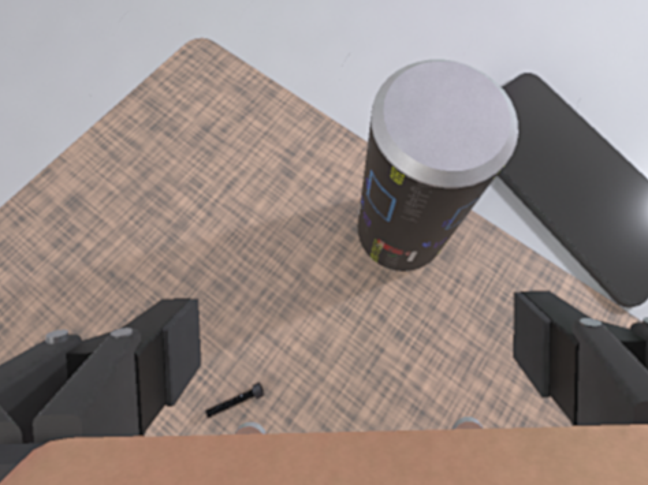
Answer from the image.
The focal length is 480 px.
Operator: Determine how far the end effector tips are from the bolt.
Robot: about 133 mm
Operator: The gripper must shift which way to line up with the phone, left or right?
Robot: right
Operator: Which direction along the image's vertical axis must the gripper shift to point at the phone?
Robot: up
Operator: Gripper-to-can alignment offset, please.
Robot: 25 mm to the right, 51 mm up
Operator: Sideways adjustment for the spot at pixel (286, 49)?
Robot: 49 mm to the left
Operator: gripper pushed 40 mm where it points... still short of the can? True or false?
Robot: false
